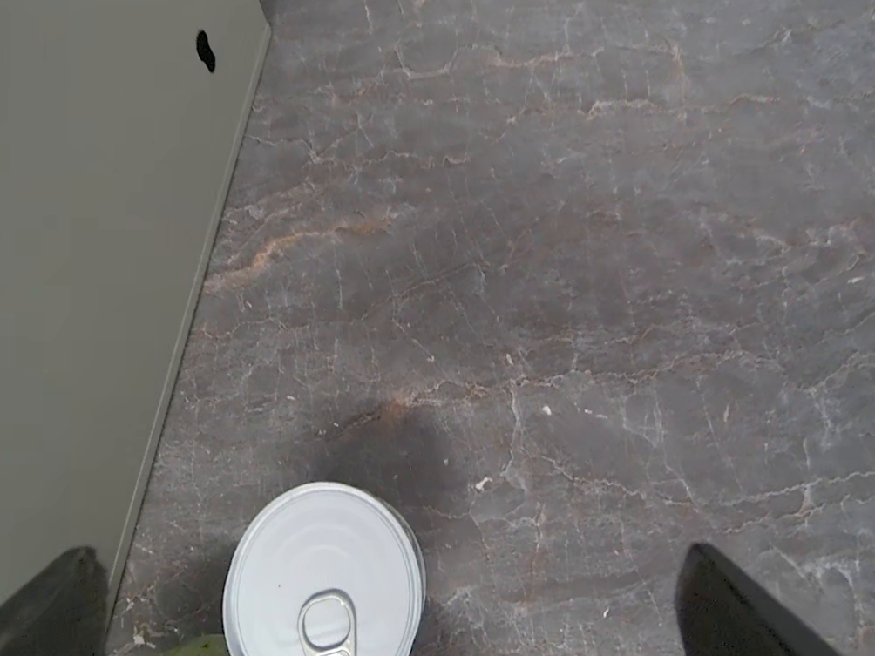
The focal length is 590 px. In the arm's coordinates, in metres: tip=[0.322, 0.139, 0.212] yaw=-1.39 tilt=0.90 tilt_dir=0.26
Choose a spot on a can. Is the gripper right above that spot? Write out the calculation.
Can: pixel (327, 563)
Going straight down, the gripper lands at: (428, 559)
Error right in the image ~ -0.038 m
Error up in the image ~ 0.000 m
Image right, in the arm's axes = (cos(yaw), sin(yaw)) = (cos(-1.39), sin(-1.39)) = (0.180, -0.984)
Image up, in the arm's axes = (-sin(yaw), cos(yaw)) = (0.984, 0.180)
Move = error right * image right + error up * image up = -0.038 * (0.180, -0.984) + 0.000 * (0.984, 0.180) = (-0.007, 0.037) m
Target = tip + move = (0.322, 0.139) + (-0.007, 0.037) = (0.315, 0.176) m
Length of the move = sqrt((-0.007)**2 + 0.037**2) = 0.038 m
Lined up (within 0.02 m)? 0.038 >= 0.02, so no
